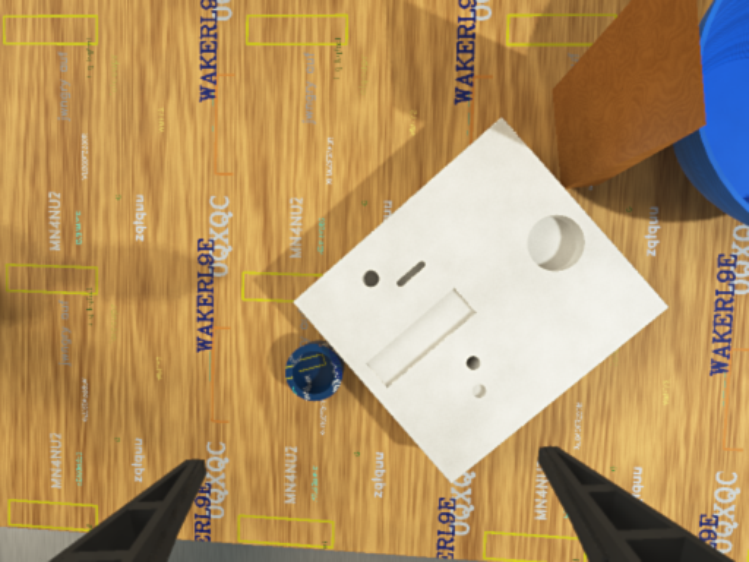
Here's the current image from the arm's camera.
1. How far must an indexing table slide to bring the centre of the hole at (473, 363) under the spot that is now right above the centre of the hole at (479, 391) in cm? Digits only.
1.7
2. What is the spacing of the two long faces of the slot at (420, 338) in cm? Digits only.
2.0
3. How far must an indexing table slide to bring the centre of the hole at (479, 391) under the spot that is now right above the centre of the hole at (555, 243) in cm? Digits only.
9.7
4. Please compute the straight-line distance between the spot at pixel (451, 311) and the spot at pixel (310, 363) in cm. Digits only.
10.7
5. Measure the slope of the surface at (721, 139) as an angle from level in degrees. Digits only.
0
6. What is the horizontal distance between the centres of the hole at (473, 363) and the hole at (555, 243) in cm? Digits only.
8.4
